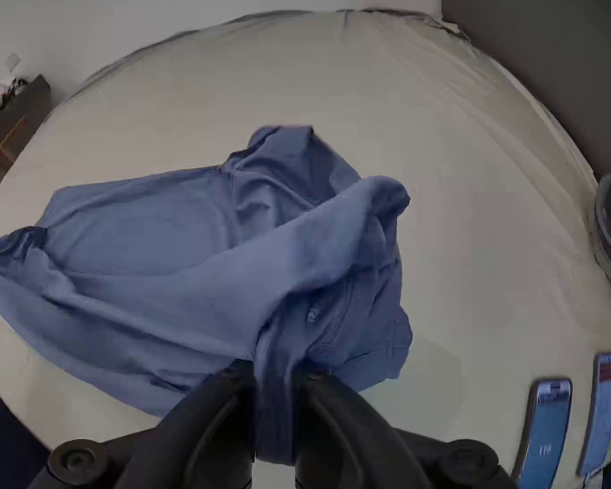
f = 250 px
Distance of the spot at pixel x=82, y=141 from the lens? 475 millimeters
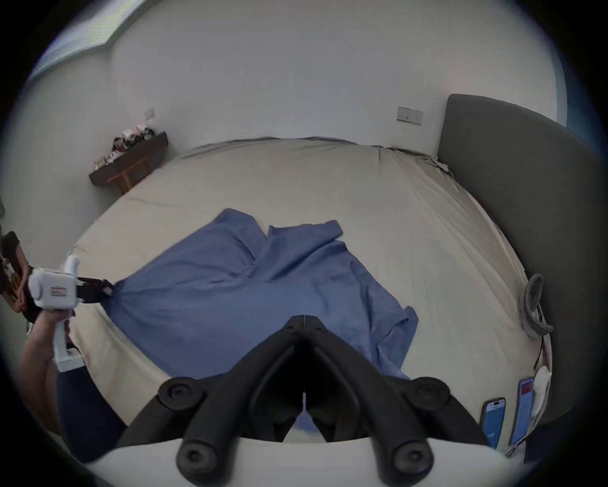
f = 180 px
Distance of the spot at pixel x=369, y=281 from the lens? 328 millimeters
